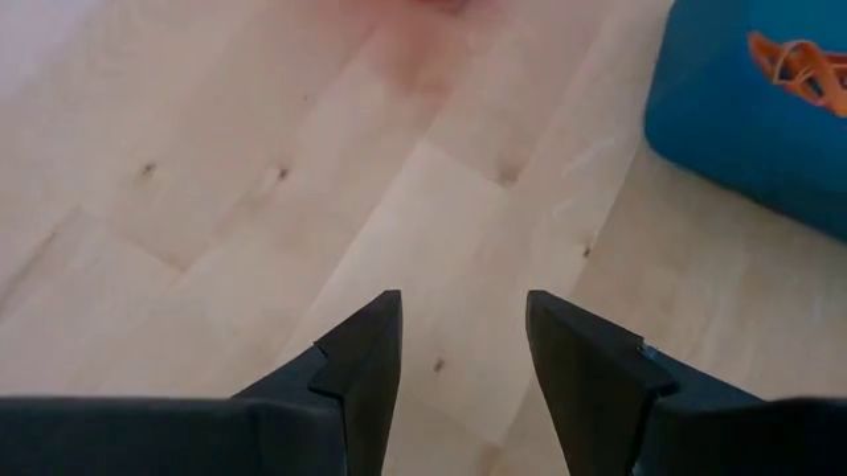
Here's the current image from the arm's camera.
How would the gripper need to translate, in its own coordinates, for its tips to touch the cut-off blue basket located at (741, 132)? Right by 4.8 inches, up by 1.5 inches, forward by 3.4 inches.
